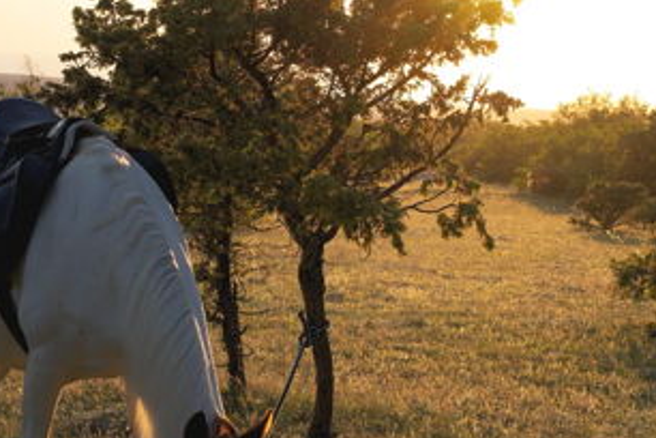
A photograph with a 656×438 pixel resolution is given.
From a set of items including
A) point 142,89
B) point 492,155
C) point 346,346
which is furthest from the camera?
point 492,155

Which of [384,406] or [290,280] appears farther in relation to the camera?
[290,280]

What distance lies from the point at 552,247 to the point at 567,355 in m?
14.2

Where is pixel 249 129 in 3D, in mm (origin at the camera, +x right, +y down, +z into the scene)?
(-518, -579, 5790)

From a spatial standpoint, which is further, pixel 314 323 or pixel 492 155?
pixel 492 155

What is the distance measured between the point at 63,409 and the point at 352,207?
447cm

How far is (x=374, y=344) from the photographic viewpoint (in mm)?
12366

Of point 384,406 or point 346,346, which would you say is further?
point 346,346

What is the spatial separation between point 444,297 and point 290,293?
9.40 ft

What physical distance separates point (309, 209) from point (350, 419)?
11.8 feet

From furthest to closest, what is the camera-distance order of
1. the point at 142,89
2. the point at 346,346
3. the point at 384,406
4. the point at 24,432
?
the point at 346,346 → the point at 384,406 → the point at 142,89 → the point at 24,432

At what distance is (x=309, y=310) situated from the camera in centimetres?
634

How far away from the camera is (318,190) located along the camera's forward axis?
5.50m

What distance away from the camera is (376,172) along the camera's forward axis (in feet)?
20.5

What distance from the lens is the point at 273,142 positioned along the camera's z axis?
6.01 meters

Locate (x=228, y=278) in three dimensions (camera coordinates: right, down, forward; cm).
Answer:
(-105, 62, 914)

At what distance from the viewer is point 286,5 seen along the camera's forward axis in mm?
6217

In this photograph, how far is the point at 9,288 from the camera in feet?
15.4

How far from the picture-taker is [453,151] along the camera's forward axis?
22.4ft

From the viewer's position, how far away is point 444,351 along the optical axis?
472 inches

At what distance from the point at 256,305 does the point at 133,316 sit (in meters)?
10.7

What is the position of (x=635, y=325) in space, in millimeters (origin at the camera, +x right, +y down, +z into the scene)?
(4790, 1688, 14249)

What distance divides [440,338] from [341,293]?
3963 millimetres
